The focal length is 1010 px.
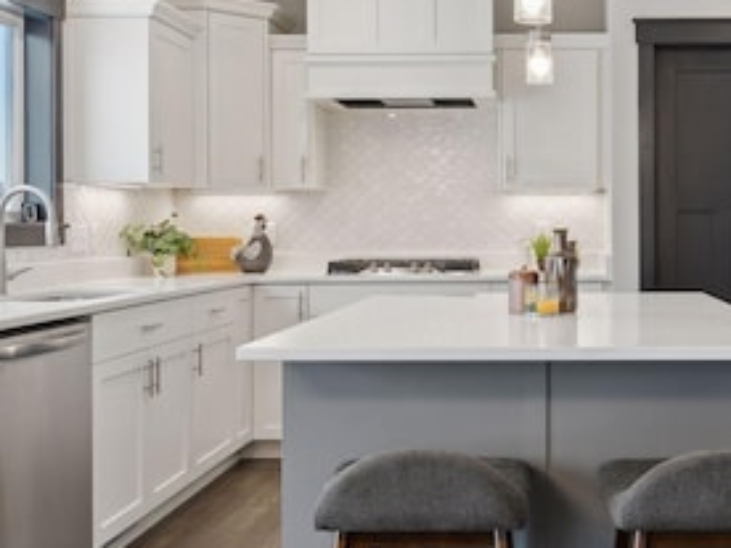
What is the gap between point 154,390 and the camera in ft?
13.2

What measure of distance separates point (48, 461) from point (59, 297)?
1060mm

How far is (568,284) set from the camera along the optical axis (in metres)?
2.84

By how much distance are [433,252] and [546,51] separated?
2.44 meters

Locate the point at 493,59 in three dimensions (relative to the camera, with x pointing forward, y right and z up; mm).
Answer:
(5057, 654, 1087)

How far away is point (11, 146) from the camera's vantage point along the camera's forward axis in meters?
4.56

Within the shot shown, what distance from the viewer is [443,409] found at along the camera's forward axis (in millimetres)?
2397

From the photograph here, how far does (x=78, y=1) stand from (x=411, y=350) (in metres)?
3.15

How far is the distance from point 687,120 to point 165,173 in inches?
99.4

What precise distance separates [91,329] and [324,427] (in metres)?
1.30

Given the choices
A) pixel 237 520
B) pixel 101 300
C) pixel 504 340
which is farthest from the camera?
pixel 237 520

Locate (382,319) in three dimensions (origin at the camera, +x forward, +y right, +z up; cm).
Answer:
(280, 5, -12)

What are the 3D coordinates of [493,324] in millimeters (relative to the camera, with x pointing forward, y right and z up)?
(2595, 335, -130)

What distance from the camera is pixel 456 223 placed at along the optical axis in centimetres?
562

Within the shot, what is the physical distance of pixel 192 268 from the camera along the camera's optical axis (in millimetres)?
5678

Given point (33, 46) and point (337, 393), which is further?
point (33, 46)

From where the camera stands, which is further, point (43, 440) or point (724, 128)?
point (724, 128)

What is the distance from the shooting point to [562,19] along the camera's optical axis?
5548 millimetres

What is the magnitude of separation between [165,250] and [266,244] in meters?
0.80

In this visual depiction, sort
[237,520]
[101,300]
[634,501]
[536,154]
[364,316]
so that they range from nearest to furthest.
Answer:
[634,501] < [364,316] < [101,300] < [237,520] < [536,154]

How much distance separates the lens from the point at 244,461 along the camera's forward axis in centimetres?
523

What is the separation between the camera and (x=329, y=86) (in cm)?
519

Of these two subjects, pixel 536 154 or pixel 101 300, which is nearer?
pixel 101 300
